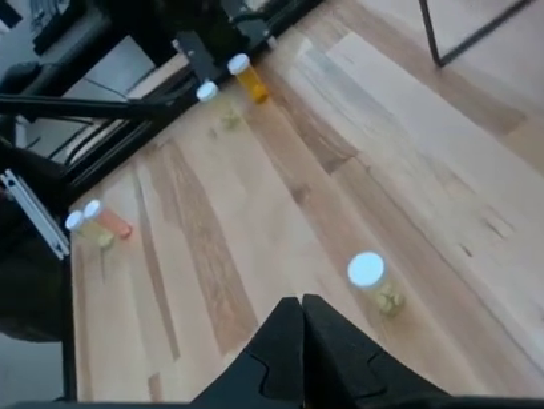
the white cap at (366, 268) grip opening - 2.4 cm
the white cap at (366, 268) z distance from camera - 30.1 cm
